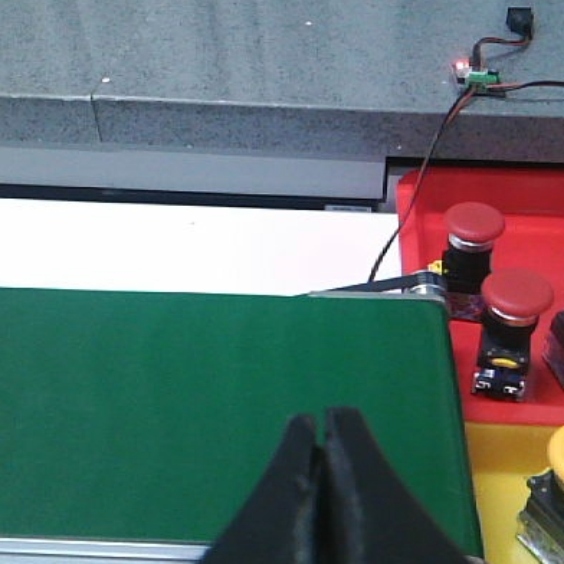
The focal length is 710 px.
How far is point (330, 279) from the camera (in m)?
0.513
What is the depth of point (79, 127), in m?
0.534
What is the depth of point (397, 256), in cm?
52.2
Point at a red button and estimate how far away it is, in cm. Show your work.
Pixel: (472, 222)
Edges: (445, 223), (504, 223)
Span in the image = 504 − 445 = 59 px
Physical span ≈ 3.5 cm
Distance from the camera = focal length × physical span ÷ span in the image = 710 × 3.5 ÷ 59 = 42.1 cm
